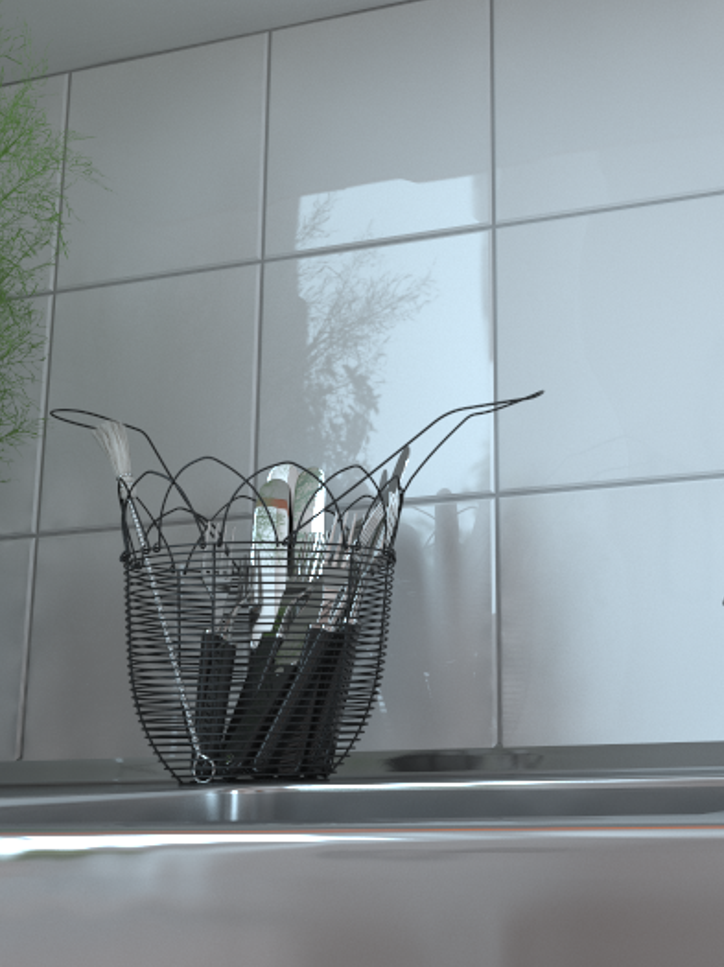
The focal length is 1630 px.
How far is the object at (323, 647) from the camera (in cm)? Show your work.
Edges: (345, 540), (292, 777)
Real size ≈ 14.8 cm
Size in the image = sqrt((345 - 292)^2 + (777 - 540)^2) = 243 px
Distance from the camera = focal length * real size / size in the image = 1630 * 14.8 / 243 = 99.3 cm
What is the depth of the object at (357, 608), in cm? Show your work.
Edges: (373, 480), (353, 746)
Real size ≈ 16.6 cm
Size in the image = sqrt((373 - 353)^2 + (746 - 480)^2) = 267 px
Distance from the camera = focal length * real size / size in the image = 1630 * 16.6 / 267 = 101.3 cm
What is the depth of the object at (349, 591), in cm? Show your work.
Edges: (353, 466), (315, 778)
Real size ≈ 19.4 cm
Size in the image = sqrt((353 - 315)^2 + (778 - 466)^2) = 314 px
Distance from the camera = focal length * real size / size in the image = 1630 * 19.4 / 314 = 100.7 cm
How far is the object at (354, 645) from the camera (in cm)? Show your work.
Edges: (362, 496), (331, 773)
Real size ≈ 16.7 cm
Size in the image = sqrt((362 - 331)^2 + (773 - 496)^2) = 279 px
Distance from the camera = focal length * real size / size in the image = 1630 * 16.7 / 279 = 97.6 cm
